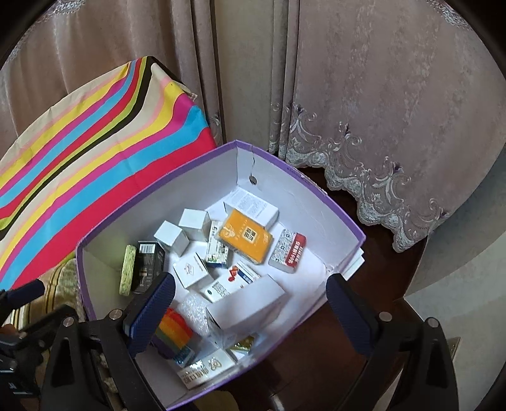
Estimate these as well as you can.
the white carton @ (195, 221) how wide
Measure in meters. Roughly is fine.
0.05 meters
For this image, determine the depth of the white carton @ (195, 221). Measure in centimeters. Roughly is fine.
29 centimeters
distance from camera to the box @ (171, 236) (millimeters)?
277 millimeters
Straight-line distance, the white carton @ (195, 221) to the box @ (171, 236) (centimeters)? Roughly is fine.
4 centimeters
